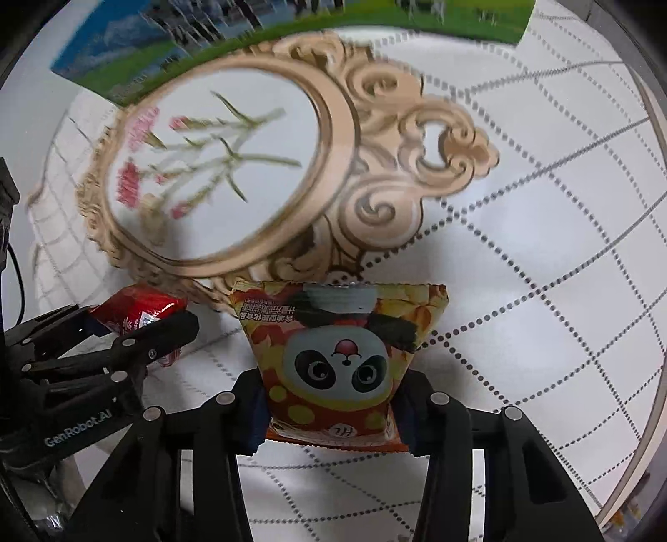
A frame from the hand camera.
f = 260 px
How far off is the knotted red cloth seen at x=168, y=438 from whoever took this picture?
Knotted red cloth not found
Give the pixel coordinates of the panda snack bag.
x=337, y=350
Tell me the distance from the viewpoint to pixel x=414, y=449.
6.1 cm
